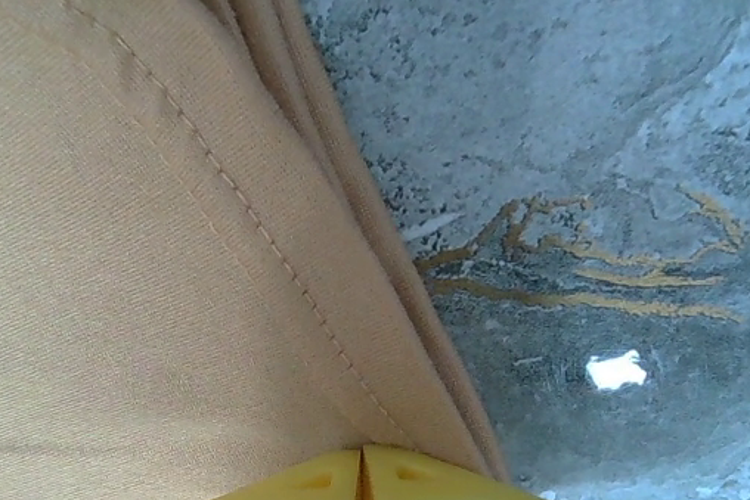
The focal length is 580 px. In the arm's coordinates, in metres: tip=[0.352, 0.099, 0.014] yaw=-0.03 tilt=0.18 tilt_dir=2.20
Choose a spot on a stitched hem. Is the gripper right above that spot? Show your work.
Stitched hem: at (313, 304)
Spot straight below the gripper: (366, 470)
Error right in the picture ≈ -0.007 m
Error up in the picture ≈ 0.031 m
Picture right, in the arm's axes = (cos(yaw), sin(yaw)) = (cos(-0.03), sin(-0.03)) = (1.000, -0.030)
Picture up, in the arm's axes = (-sin(yaw), cos(yaw)) = (0.030, 1.000)
Move = error right × picture right + error up × picture up = -0.007 × (1.000, -0.030) + 0.031 × (0.030, 1.000) = (-0.006, 0.031) m
New position = tip + move = (0.352, 0.099) + (-0.006, 0.031) = (0.346, 0.130) m
Length of the move = √((-0.006)² + 0.031²) = 0.032 m
Lined up (within 0.02 m)? 0.032 ≥ 0.02, so no
